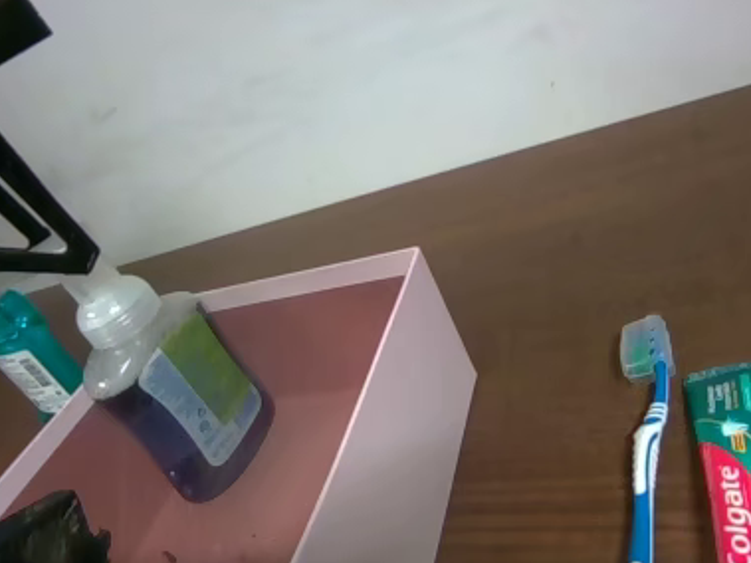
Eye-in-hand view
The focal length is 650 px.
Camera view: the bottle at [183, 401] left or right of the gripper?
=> Left
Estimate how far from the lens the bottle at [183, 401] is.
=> 351mm
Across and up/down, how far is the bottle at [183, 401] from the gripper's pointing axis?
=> Left: 118mm and down: 130mm
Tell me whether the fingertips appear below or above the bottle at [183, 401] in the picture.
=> Below
